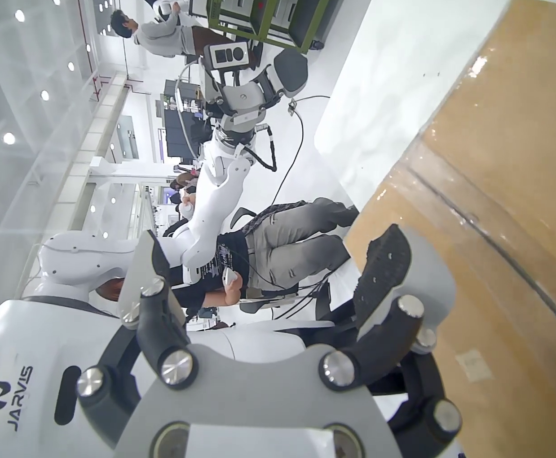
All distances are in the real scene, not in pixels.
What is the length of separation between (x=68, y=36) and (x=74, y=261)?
6.771 meters

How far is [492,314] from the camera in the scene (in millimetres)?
128

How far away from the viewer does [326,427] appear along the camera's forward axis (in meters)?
0.048

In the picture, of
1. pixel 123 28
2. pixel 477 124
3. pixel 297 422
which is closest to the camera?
pixel 297 422

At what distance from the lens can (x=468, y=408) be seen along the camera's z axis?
145 mm

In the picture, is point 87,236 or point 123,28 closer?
point 87,236

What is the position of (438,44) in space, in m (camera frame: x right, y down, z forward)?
(0.230, -0.263, 0.279)

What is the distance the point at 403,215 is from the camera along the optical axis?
187 millimetres

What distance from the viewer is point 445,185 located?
0.502 feet

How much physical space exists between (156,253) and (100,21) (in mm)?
7368

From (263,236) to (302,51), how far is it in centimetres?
128.4

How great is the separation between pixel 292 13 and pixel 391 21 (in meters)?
1.537

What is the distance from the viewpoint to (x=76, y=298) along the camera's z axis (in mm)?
362

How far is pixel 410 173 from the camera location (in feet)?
0.579

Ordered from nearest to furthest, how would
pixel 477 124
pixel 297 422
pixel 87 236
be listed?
pixel 297 422 < pixel 477 124 < pixel 87 236

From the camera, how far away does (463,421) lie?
0.486ft

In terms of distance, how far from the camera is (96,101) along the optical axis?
4.840 m

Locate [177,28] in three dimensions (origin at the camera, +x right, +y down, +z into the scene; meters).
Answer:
(-0.955, -1.896, 1.812)

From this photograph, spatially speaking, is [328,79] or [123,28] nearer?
[328,79]

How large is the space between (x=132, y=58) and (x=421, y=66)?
6.940 m

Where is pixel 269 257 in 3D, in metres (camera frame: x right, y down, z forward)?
(-0.047, 0.135, 1.010)

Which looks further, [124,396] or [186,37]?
[186,37]

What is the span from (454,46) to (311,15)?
142.0 centimetres
